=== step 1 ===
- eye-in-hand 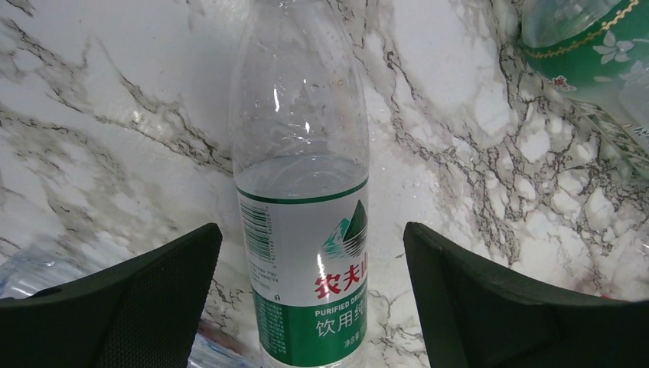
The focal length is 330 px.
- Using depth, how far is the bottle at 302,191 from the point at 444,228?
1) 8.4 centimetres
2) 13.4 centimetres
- 2
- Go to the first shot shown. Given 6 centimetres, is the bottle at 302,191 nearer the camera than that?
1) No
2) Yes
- 1
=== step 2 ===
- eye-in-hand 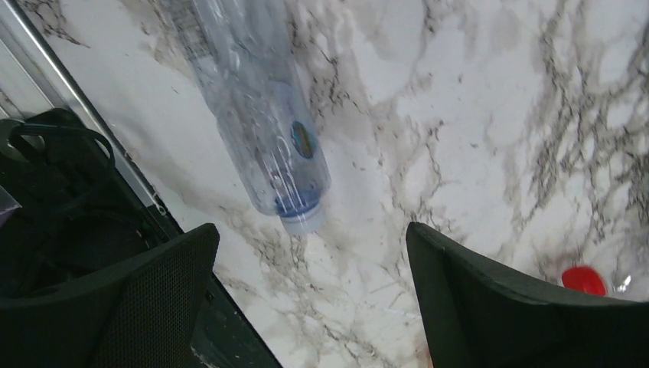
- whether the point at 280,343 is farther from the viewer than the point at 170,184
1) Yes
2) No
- 1
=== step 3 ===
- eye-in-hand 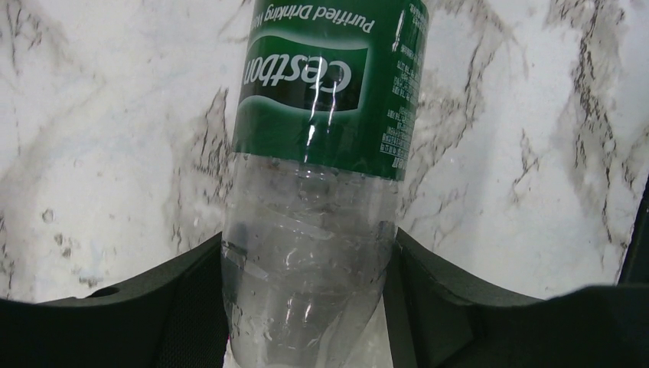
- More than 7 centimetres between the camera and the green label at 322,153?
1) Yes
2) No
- 1
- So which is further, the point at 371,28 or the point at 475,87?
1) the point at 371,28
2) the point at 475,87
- 2
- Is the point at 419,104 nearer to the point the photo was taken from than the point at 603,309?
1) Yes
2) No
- 2
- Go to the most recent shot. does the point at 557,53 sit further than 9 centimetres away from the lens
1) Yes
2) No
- 1
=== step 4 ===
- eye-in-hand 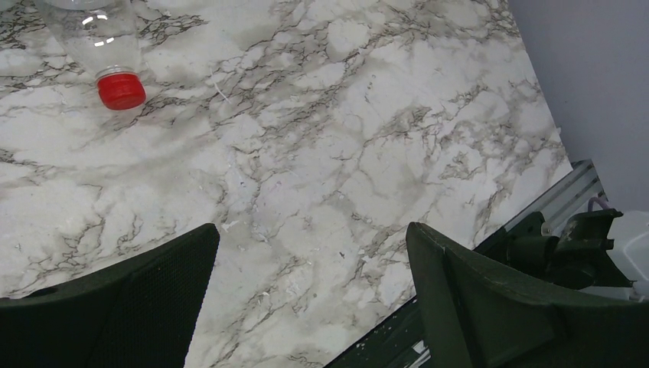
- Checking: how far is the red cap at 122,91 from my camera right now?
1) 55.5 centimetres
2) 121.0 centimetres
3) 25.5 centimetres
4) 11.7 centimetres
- 3
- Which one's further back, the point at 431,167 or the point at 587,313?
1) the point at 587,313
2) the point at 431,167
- 2
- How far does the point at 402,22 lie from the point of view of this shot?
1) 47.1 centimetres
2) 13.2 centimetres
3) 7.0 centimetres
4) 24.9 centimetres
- 1
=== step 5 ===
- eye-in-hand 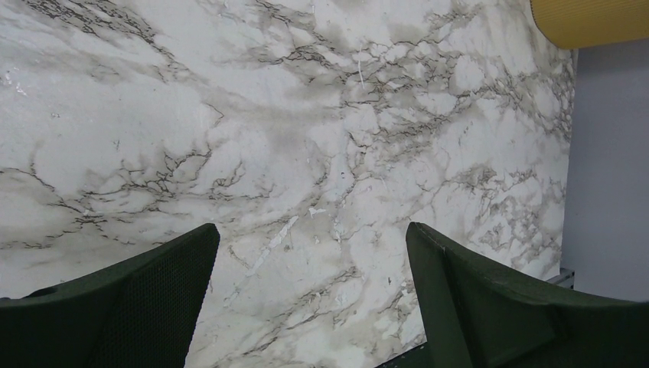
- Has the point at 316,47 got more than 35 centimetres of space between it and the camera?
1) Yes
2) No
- 2
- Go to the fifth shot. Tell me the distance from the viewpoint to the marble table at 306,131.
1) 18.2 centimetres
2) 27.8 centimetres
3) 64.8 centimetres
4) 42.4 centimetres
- 2
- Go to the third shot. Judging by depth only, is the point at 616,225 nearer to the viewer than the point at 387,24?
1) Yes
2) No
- 2
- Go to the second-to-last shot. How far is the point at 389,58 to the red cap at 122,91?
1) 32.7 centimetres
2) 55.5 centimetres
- 1
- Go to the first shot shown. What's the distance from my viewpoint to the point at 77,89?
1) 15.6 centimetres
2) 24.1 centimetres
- 1
